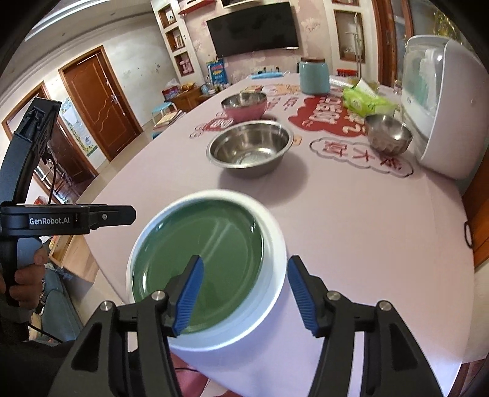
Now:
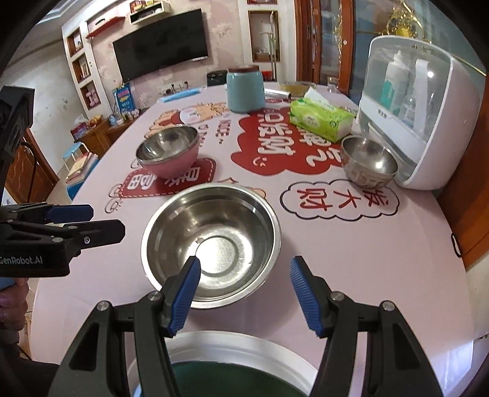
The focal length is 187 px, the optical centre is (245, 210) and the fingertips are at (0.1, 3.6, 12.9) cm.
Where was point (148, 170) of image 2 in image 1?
[228, 116]
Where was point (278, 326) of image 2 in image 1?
[284, 202]
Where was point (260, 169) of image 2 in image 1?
[305, 127]
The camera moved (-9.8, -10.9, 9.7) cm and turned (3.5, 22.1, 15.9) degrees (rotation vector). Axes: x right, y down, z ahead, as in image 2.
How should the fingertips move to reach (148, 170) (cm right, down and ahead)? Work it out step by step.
Same point in image 1: (228, 116)
Lens distortion: too large to triangulate
Depth ≈ 28.3 cm
Right of the camera ≈ -16.4 cm
Down from the camera ≈ -6.7 cm
Offset = (right, down, depth) − fingertips = (-16.4, -6.7, 28.3) − (0.1, 3.6, 12.9) = (-16.5, -10.3, 15.4) cm
If I closed now, would that point be between the fingertips? no
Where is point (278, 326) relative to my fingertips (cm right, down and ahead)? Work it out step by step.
Same point in image 1: (284, 202)
Lens distortion: too large to triangulate
Depth ≈ 16.7 cm
Right of the camera ≈ 3.5 cm
Down from the camera ≈ 12.3 cm
Offset = (right, down, depth) − fingertips = (3.5, 12.3, 16.7) − (0.1, 3.6, 12.9) = (3.4, 8.7, 3.8) cm
If I closed now, would that point be between the fingertips? no
